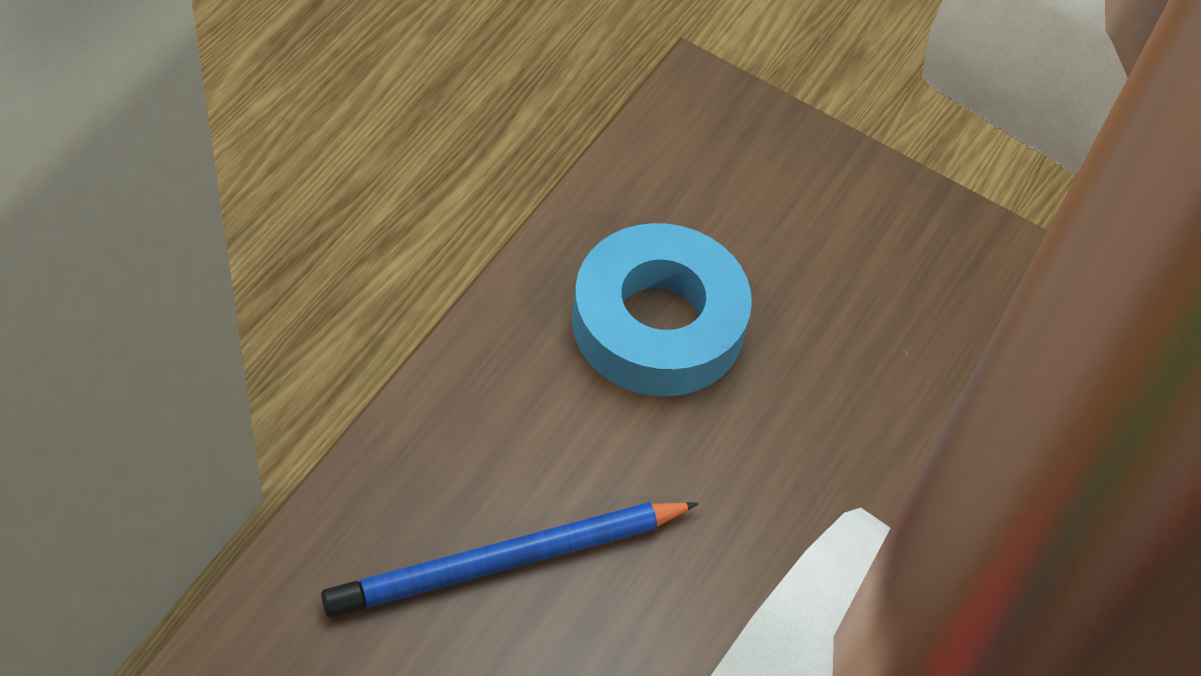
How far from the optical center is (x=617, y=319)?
2.303 ft

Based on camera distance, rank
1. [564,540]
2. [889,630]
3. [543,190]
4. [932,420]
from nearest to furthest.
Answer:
[889,630], [564,540], [932,420], [543,190]

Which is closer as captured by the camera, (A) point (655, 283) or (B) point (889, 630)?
(B) point (889, 630)

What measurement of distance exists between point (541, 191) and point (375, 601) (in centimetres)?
107.5

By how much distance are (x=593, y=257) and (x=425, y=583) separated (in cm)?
14.5

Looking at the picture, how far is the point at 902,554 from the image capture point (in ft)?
1.330

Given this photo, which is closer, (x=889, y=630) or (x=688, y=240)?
(x=889, y=630)

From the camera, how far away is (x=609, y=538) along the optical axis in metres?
0.666

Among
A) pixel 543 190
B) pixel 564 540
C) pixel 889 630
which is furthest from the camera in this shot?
pixel 543 190

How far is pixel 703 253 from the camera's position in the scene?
722 millimetres

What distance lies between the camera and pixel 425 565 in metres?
0.651

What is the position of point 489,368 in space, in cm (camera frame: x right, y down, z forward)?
(-4.1, 1.1, 70.8)

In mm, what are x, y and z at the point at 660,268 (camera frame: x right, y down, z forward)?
(23, -27, 723)

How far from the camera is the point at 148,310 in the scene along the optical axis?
1169mm

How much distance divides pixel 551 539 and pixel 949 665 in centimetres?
28.0

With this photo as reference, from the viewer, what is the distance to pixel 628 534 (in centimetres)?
66.8

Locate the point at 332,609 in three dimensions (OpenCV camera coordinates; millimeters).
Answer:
(-91, 92, 641)

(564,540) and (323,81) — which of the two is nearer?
(564,540)

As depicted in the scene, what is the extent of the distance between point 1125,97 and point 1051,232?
0.111 ft

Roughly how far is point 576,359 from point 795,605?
0.272 m

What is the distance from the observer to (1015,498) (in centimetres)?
36.1

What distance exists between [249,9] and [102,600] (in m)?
0.673

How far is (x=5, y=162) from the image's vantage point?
0.953 metres
